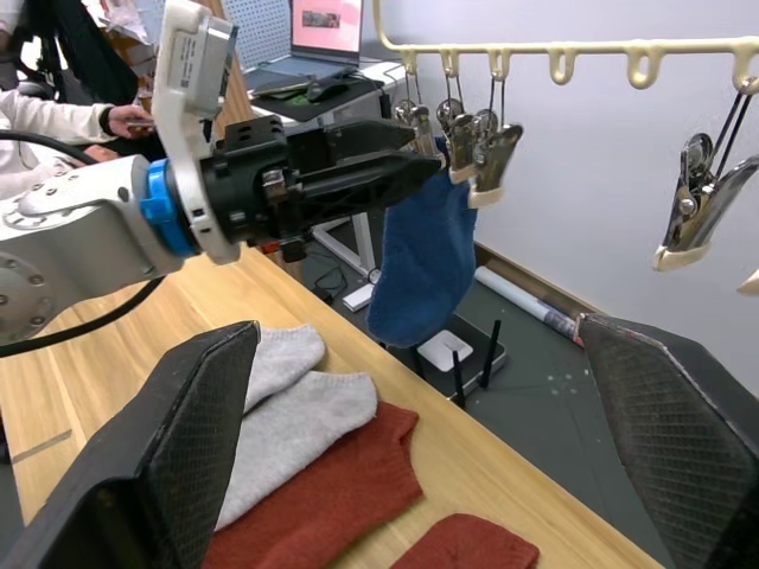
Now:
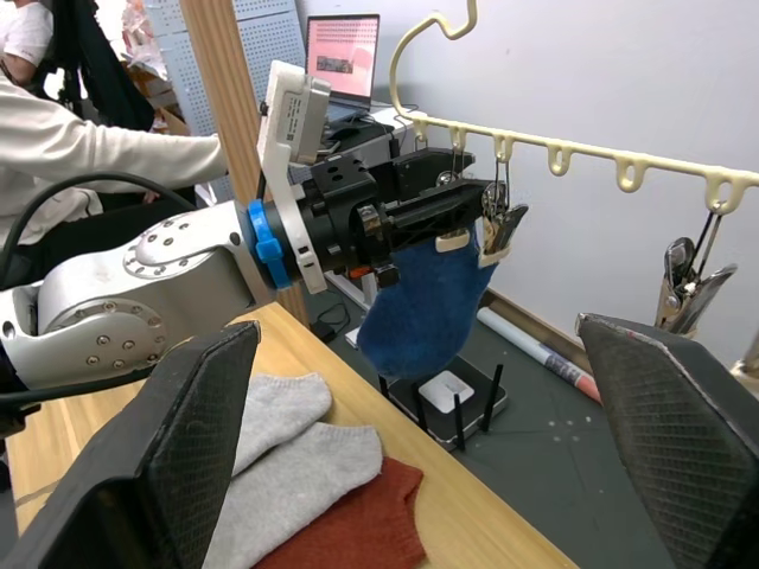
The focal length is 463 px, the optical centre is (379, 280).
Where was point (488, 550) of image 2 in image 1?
[484, 486]
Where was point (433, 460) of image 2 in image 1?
[428, 403]
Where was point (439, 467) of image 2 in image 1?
[435, 409]
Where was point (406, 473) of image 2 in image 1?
[401, 416]
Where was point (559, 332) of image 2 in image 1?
[557, 288]
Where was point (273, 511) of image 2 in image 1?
[268, 456]
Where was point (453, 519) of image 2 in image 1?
[449, 458]
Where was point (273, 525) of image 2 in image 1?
[268, 470]
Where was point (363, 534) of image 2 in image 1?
[359, 474]
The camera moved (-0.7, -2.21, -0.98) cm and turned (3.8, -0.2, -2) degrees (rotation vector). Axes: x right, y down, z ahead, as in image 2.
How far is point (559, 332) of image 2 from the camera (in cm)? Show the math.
Same point in image 1: (557, 288)
Lens distortion: small
Corrected for the turn = (557, 288) rotated by (-3.8, 0.2, 2) degrees = (559, 325)
Parallax in y = 325 − 332 = -7 px, too small to triangulate
Estimated depth ≈ 131.6 cm
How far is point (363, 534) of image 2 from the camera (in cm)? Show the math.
Same point in image 1: (359, 474)
Lens distortion: small
Corrected for the turn = (359, 474) rotated by (-3.8, 0.2, 2) degrees = (353, 510)
Parallax in y = 510 − 534 = -24 px
Pixels from centre = 510 − 280 = 230 px
Depth = (focal length × move down − pixels from centre × move ahead) / parallax = (463 × (-2.21) − 230 × (-0.98)) / (-24) = (-1023.23 − (-225.4)) / (-24) = -797.83 / (-24) = 33.2 cm
